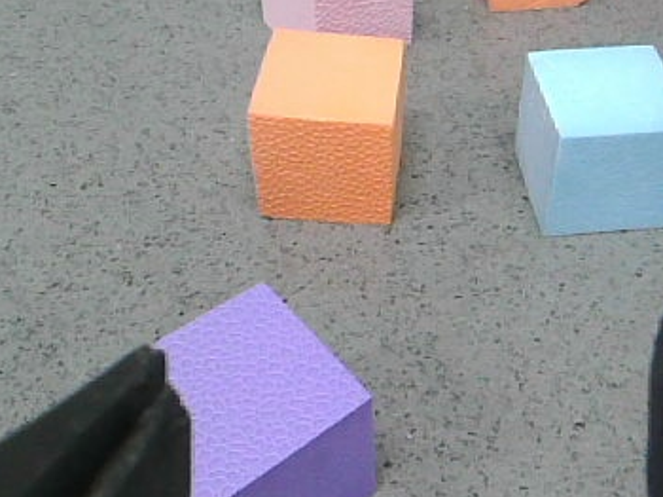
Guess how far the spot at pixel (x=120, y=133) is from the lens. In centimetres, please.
46.2 centimetres.

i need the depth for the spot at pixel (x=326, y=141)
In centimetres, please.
37.9 centimetres.

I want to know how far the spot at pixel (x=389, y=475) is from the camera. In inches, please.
13.0 inches.

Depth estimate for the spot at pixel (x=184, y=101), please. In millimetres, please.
478 millimetres.

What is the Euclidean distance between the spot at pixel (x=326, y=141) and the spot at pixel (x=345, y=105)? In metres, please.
0.017 metres.

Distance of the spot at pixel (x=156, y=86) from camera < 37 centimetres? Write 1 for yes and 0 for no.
0

